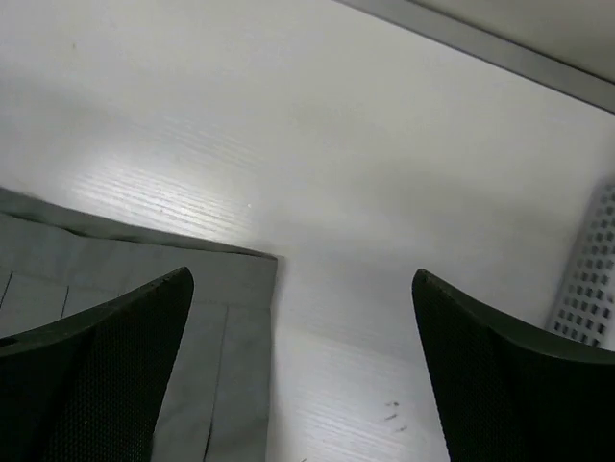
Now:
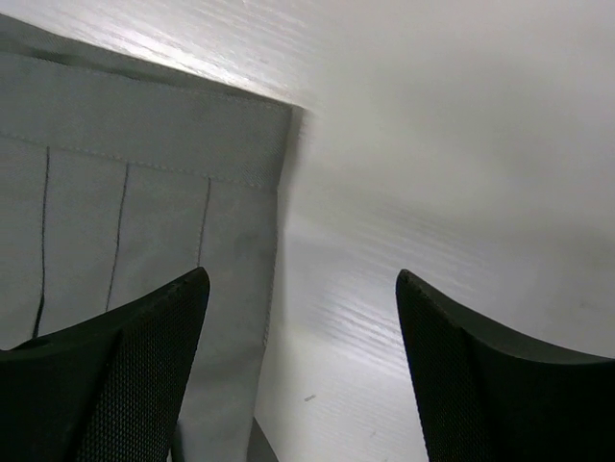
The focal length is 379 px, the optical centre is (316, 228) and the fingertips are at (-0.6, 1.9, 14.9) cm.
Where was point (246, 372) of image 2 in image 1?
[256, 438]
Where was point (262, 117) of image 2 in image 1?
[259, 265]
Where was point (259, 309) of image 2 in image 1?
[262, 390]
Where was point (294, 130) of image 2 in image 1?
[280, 271]
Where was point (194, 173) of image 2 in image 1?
[217, 302]
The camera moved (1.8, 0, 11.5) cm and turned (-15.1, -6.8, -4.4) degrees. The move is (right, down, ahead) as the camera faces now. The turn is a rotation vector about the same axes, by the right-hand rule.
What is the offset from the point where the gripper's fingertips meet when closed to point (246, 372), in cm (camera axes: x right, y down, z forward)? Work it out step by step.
Match in image 1: (256, 438)
Lens distortion: small
With the camera's turn undone = (256, 438) rotated by (15.1, 6.8, 4.4) degrees = (295, 317)
Shift in y = 317 - 372 = -55 px
Pixels from centre = 317 - 228 = 89 px
Depth = (focal length · move down - pixels from centre · move ahead) / shift = (379 · 0 - 89 · 11.5) / (-55) = (0 - 1023.5) / (-55) = -1023.5 / (-55) = 18.6 cm
Right of the camera = (x - centre x) · depth / focal length = (246 - 316) · 18.6 / 379 = -3.4 cm
Down from the camera = (y - centre y) · depth / focal length = (372 - 228) · 18.6 / 379 = 7.1 cm
Offset = (right, down, depth) - fingertips = (-3.4, 7.1, 18.6) - (-0.6, 1.9, 14.9) = (-2.8, 5.2, 3.7) cm
Between the fingers? no
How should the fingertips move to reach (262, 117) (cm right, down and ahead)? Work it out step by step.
Match in image 1: (259, 265)
Lens distortion: small
With the camera's turn undone = (259, 265) rotated by (15.1, 6.8, 4.4) degrees = (305, 162)
Shift in y = 162 - 117 = 45 px
Pixels from centre = 162 - 228 = -66 px
Depth = (focal length · move down - pixels from centre · move ahead) / shift = (379 · 0 - (-66) · 11.5) / 45 = (0 - (-759)) / 45 = 759 / 45 = 16.9 cm
Right of the camera = (x - centre x) · depth / focal length = (262 - 316) · 16.9 / 379 = -2.4 cm
Down from the camera = (y - centre y) · depth / focal length = (117 - 228) · 16.9 / 379 = -4.9 cm
Offset = (right, down, depth) - fingertips = (-2.4, -4.9, 16.9) - (-0.6, 1.9, 14.9) = (-1.8, -6.8, 2.0) cm
Between the fingers? no
